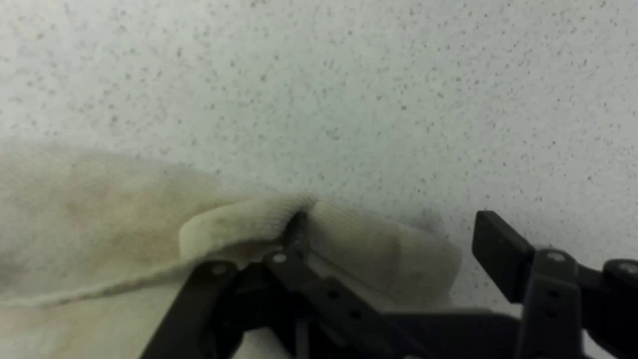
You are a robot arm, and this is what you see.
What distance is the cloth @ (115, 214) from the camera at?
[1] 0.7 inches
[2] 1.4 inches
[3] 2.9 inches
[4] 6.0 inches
4
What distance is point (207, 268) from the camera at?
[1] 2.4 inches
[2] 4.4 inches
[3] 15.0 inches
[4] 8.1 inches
2
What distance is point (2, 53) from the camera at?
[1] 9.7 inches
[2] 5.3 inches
2
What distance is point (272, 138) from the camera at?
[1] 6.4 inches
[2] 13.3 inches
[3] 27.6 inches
1
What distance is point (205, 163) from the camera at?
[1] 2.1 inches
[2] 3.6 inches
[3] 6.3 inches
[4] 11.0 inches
3
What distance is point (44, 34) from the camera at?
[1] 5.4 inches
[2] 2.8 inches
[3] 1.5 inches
1
